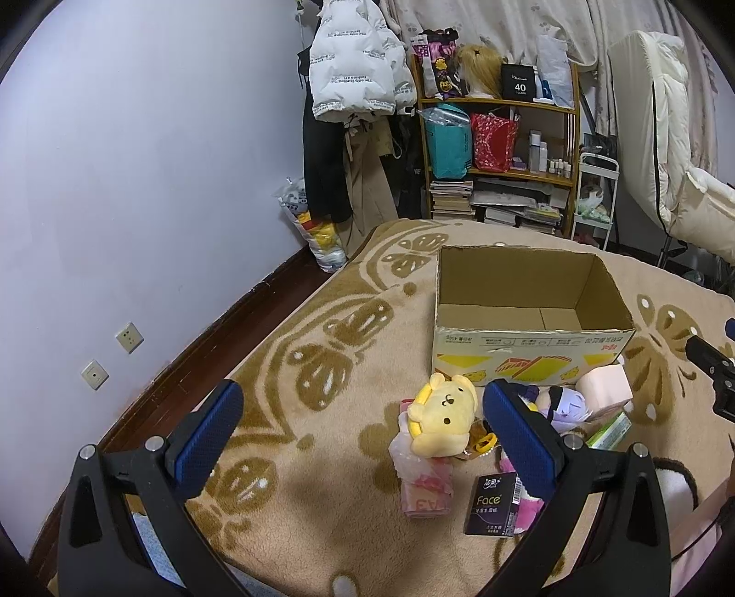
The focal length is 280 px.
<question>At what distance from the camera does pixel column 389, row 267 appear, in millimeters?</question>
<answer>~571 mm</answer>
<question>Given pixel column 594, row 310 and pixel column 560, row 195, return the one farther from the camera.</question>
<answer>pixel column 560, row 195</answer>
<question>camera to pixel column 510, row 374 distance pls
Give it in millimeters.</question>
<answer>~289 mm</answer>
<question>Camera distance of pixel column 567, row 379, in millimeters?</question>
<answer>~278 mm</answer>
